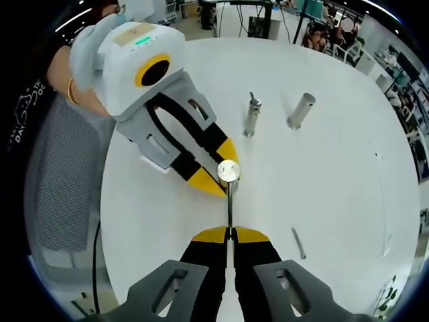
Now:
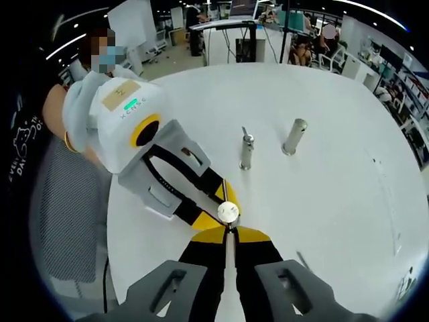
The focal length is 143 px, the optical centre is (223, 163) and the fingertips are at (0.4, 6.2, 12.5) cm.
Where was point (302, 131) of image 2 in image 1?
[309, 105]
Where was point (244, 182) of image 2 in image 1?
[247, 147]
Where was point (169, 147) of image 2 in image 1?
[175, 96]
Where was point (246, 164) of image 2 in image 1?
[250, 131]
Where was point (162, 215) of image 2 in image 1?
[157, 167]
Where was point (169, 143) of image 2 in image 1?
[176, 92]
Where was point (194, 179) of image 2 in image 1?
[197, 132]
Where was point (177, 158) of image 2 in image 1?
[182, 109]
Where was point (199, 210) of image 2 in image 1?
[197, 165]
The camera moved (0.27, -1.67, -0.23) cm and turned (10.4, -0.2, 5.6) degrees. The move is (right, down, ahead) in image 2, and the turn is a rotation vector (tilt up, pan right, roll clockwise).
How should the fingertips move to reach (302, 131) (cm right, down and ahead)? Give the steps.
Same point in image 1: (309, 105)
Lens distortion: too large to triangulate
Depth ≈ 17.0 cm
Right of the camera ≈ 10.7 cm
Down from the camera ≈ -4.4 cm
Offset = (right, down, depth) - fingertips = (10.7, -4.4, 17.0) - (0.4, 6.2, 12.5) = (10.3, -10.6, 4.5) cm
Between the fingers? no
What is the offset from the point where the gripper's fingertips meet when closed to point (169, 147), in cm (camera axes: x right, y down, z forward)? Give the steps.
Same point in image 1: (175, 96)
Lens distortion: too large to triangulate
Depth ≈ 13.2 cm
Right of the camera ≈ -5.3 cm
Down from the camera ≈ -1.6 cm
Offset = (right, down, depth) - fingertips = (-5.3, -1.6, 13.2) - (0.4, 6.2, 12.5) = (-5.7, -7.8, 0.7) cm
Between the fingers? no
